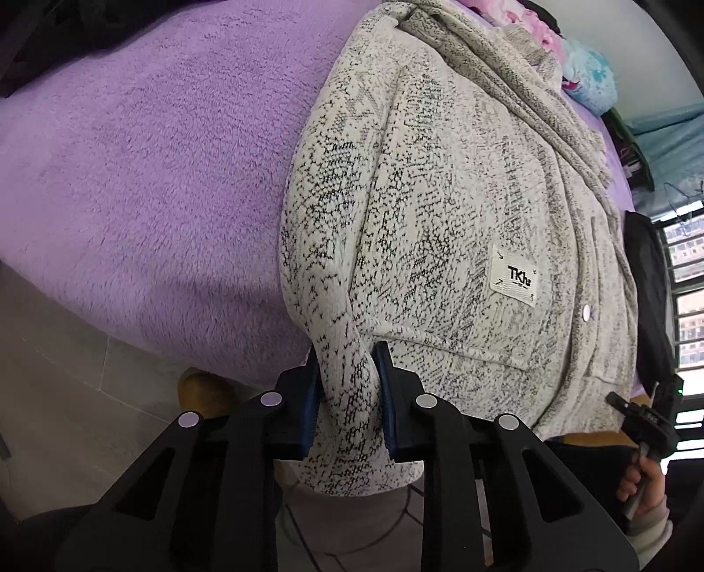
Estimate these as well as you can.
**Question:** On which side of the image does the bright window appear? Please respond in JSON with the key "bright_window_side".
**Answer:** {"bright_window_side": "right"}

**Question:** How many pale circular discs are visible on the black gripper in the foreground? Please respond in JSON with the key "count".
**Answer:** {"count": 4}

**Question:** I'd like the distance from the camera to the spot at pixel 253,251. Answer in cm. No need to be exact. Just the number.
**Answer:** 11

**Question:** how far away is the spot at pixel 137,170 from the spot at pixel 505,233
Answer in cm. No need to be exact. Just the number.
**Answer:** 21

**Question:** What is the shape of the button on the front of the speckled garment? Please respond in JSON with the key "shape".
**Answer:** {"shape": "round"}

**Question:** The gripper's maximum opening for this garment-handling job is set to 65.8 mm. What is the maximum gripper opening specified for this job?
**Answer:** The maximum gripper opening is specified as 65.8 mm.

